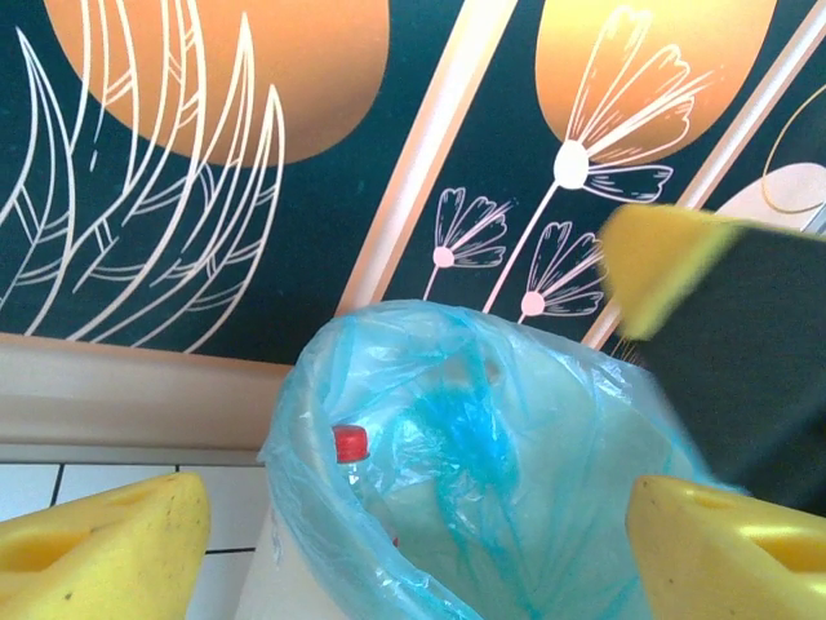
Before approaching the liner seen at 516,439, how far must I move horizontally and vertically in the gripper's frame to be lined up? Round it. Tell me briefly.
You'd move 3 inches to the right and 8 inches down.
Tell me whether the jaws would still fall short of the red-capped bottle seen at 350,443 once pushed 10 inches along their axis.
no
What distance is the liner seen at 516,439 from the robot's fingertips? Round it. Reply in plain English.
Distance from the fingertips to the liner seen at 516,439: 13 inches.
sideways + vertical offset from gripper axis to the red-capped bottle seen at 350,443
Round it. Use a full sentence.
Move the gripper 2 inches to the left and 6 inches down.
